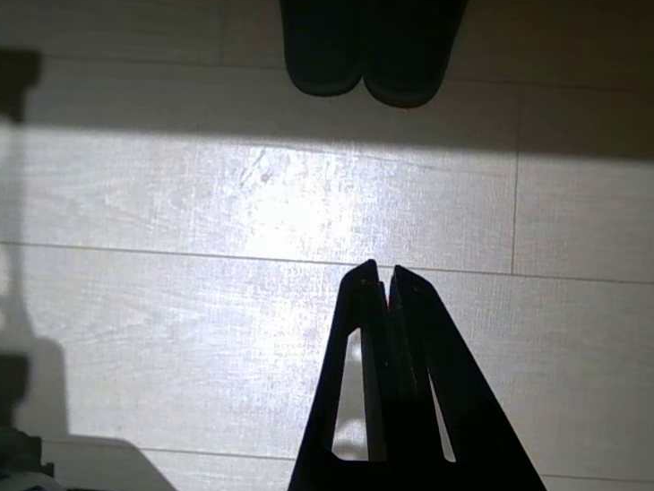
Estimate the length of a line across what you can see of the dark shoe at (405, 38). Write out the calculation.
True span ≈ 8.1 cm
Endpoints: (370, 34), (451, 45)
Span in pixels = √((451 - 370)² + (45 - 34)²) = 82 px
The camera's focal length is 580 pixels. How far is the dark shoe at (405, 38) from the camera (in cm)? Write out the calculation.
Depth = focal length × true span / span in pixels = 580 × 8.1 / 82 = 57.3 cm
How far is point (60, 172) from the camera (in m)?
0.581
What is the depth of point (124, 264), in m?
0.577
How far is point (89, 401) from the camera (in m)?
0.571
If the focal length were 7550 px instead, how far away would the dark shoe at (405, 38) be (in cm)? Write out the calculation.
Depth = focal length × true span / span in pixels = 7550 × 8.1 / 82 = 745.8 cm
